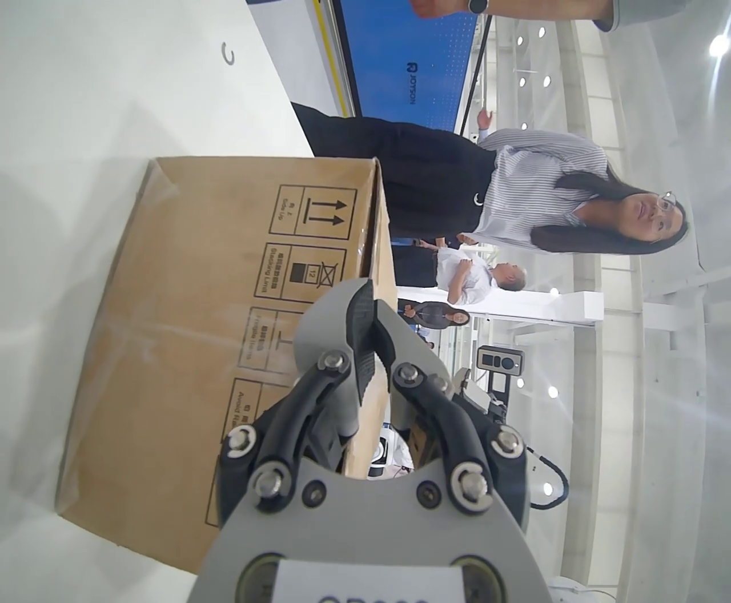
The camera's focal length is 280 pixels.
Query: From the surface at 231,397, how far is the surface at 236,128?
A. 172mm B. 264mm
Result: B.
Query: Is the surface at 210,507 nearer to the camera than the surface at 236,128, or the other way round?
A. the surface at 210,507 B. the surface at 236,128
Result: A.
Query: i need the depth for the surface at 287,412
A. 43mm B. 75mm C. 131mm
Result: B.
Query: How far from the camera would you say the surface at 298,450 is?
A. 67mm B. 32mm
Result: A.
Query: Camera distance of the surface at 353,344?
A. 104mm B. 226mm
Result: A.
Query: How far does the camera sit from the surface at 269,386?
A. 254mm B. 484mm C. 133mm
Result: C.
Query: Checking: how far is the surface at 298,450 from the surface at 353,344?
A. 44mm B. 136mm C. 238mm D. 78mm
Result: A.
